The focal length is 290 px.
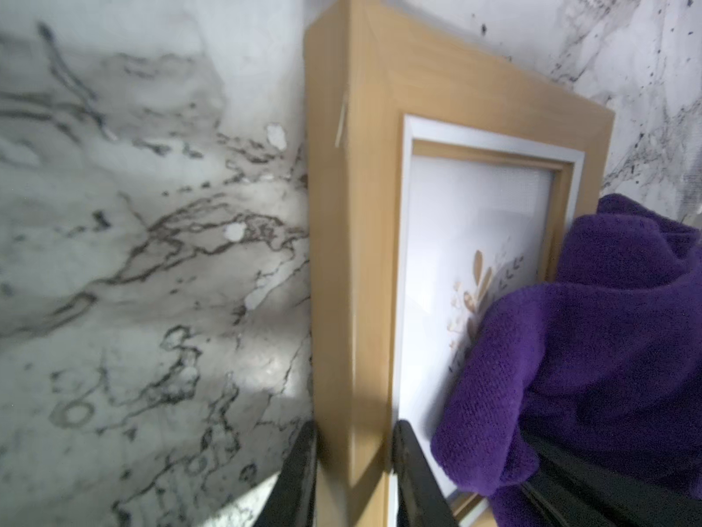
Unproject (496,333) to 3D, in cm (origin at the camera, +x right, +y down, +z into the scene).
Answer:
(4.7, 2.1, 9.8)

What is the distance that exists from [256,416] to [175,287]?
1.57 inches

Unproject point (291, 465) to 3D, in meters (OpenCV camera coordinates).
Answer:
(-0.015, 0.047, 0.072)

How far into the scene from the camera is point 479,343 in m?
0.101

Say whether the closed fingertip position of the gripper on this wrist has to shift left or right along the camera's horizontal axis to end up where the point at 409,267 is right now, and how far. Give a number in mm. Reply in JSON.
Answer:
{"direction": "right", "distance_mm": 19}

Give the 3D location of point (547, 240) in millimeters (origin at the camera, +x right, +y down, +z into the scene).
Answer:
(80, -9, 123)

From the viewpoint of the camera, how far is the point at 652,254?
105 millimetres

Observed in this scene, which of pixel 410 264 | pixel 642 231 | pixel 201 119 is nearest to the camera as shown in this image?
pixel 201 119

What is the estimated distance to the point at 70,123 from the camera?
0.163 feet

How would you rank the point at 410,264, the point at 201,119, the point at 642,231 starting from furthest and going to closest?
the point at 642,231
the point at 410,264
the point at 201,119

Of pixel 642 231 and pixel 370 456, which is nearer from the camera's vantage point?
pixel 370 456

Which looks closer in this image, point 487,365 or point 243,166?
point 243,166

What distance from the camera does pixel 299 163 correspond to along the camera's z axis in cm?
7.3

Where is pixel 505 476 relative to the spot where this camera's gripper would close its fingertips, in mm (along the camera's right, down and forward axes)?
(53, 14, 2)

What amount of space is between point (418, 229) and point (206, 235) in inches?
2.16

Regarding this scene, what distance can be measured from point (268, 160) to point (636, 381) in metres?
0.132

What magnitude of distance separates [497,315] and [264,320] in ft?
0.249

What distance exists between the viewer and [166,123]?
5.7cm

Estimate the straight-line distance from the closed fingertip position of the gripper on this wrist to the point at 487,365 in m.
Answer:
0.050

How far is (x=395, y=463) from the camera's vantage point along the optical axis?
75 millimetres

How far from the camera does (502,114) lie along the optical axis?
0.280ft

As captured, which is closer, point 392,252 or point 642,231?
point 392,252

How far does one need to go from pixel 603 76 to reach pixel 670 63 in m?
0.090

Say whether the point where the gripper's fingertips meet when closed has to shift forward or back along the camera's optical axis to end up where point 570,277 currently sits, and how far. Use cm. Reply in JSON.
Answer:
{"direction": "forward", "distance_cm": 2.3}

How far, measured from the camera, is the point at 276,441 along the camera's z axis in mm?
85

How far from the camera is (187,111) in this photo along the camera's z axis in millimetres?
59
